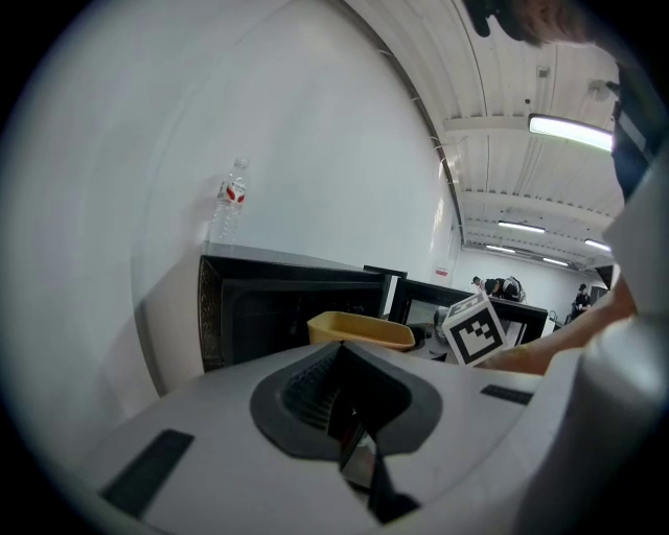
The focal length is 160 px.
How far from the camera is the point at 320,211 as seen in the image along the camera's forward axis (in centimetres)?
62.5

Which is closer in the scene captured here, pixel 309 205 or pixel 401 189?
pixel 309 205

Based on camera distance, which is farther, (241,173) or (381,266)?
(381,266)

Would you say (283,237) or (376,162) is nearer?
(283,237)

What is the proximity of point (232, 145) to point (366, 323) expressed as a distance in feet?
1.966

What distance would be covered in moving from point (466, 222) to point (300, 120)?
4993 millimetres

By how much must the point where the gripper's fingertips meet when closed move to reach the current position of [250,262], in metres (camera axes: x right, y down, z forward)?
(-0.097, -0.056, 0.040)

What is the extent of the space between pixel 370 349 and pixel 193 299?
515 mm

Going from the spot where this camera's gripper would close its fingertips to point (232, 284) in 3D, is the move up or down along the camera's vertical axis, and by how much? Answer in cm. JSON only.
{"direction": "up", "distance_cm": 3.5}

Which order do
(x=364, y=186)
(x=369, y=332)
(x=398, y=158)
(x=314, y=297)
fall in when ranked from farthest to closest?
(x=398, y=158), (x=364, y=186), (x=314, y=297), (x=369, y=332)

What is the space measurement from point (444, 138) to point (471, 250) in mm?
4234

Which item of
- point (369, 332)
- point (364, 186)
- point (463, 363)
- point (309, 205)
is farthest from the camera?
point (364, 186)

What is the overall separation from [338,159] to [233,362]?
0.768 meters

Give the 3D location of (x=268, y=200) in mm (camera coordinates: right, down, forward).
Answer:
(-226, -215, 469)

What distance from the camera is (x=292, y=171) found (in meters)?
0.500

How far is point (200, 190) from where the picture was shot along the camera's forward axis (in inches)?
12.75

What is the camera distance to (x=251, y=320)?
1.367ft

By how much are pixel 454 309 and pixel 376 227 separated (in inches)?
31.62

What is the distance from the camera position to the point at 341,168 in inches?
25.54

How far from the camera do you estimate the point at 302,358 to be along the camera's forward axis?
77 mm

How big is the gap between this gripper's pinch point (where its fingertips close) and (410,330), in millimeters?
202

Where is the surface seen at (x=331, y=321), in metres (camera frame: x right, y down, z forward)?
(-0.011, 0.117, 0.320)

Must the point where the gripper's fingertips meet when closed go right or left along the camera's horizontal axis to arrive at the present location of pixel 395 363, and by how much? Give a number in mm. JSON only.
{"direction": "right", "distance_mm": 22}

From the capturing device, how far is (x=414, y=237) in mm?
1425

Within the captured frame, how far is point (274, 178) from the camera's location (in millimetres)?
464

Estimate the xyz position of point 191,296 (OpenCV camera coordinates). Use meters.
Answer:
(-0.418, 0.088, 0.355)

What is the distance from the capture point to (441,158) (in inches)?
70.61
